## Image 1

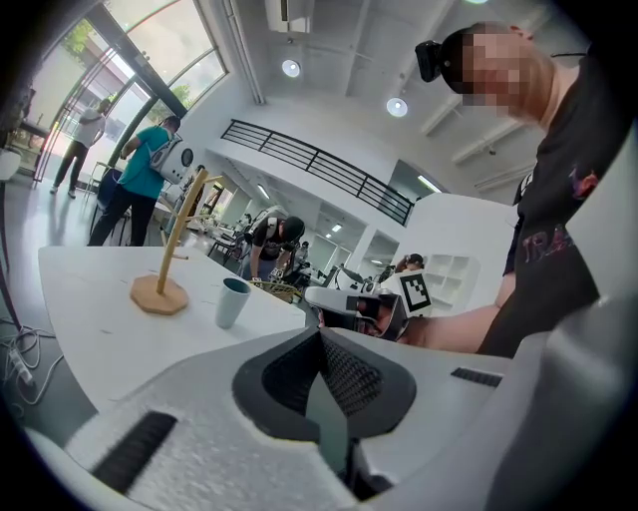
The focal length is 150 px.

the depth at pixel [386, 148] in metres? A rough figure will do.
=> 3.4 meters
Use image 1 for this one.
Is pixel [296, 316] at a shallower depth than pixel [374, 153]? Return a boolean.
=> True
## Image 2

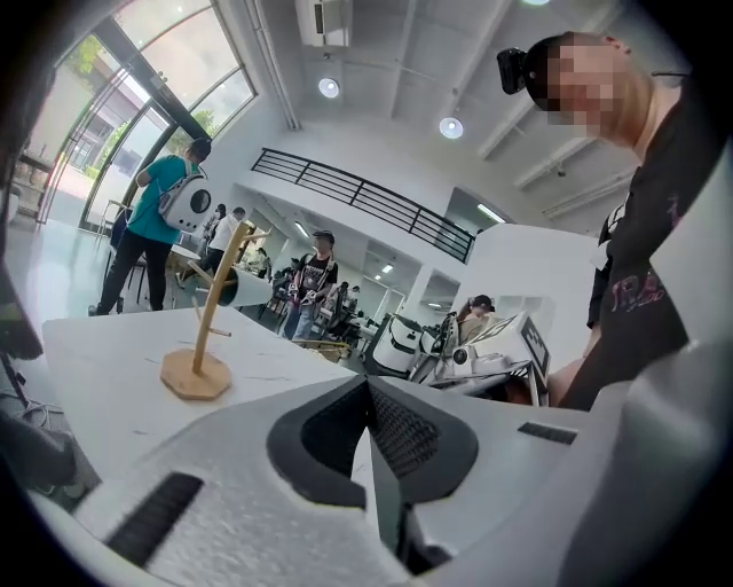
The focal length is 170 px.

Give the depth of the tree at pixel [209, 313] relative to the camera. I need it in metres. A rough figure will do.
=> 0.3 meters
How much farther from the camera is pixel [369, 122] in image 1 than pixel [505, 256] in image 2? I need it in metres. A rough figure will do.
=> 0.9 meters
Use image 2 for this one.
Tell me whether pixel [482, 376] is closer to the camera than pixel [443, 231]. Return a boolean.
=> True
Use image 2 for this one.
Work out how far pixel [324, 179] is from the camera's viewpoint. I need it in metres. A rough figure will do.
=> 3.5 meters
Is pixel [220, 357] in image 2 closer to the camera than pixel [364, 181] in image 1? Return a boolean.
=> True
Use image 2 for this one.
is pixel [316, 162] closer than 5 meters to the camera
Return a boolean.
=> True
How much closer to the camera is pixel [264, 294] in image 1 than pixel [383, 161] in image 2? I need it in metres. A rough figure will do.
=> 2.8 meters
